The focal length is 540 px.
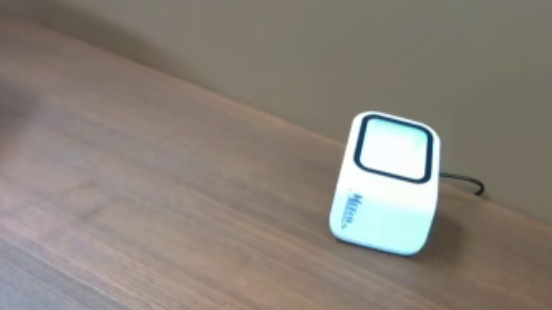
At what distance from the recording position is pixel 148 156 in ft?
1.866

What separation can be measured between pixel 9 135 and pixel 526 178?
1.760 ft

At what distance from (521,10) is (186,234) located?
0.397 meters

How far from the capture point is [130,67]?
2.659ft

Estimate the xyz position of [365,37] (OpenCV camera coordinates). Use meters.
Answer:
(0.108, -0.139, 0.634)

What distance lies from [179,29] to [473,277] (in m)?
0.527

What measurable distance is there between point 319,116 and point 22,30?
18.80 inches

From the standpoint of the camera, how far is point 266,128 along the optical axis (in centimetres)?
69.1

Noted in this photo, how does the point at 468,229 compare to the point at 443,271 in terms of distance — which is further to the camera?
the point at 468,229

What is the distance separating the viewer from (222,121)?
0.683 metres

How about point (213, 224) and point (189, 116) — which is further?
point (189, 116)

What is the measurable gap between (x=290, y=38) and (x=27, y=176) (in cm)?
34.0

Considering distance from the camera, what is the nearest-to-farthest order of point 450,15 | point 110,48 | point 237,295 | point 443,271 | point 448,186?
point 237,295 < point 443,271 < point 450,15 < point 448,186 < point 110,48

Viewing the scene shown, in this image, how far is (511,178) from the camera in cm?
58.4

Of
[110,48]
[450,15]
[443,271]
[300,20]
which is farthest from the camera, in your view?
[110,48]

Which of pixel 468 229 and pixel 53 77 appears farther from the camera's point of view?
pixel 53 77

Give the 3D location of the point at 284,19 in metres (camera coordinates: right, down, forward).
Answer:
(0.013, -0.170, 0.687)

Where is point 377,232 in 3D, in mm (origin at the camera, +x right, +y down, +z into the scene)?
(90, 69, 464)

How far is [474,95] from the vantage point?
0.580 meters

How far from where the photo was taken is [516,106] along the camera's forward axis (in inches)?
21.98

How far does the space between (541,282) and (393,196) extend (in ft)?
0.542

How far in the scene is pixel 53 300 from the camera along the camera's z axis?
0.367 m

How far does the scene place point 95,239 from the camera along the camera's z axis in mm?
433
